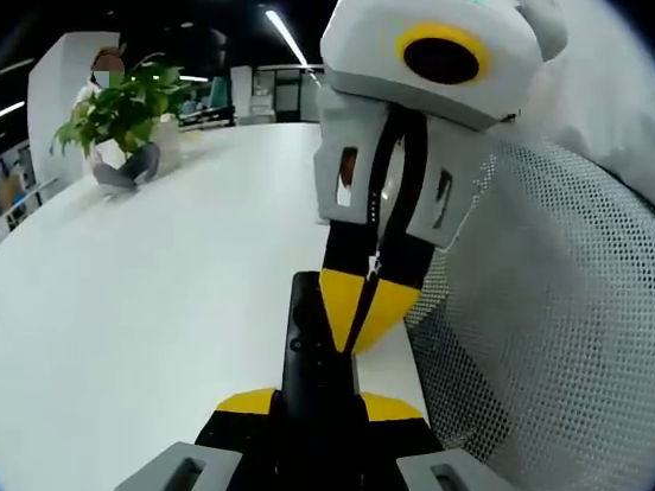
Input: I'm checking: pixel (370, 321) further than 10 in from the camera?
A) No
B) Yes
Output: A)
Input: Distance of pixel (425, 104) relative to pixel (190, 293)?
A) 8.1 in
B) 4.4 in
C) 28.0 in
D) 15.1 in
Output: A)
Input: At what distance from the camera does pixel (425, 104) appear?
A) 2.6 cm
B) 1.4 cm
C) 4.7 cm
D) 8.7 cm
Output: D)
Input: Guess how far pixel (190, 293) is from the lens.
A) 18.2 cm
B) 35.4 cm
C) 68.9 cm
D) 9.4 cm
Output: A)
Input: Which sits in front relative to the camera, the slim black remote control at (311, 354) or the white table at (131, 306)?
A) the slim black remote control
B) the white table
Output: A)
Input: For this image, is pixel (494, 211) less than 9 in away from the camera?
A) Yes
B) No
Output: A)
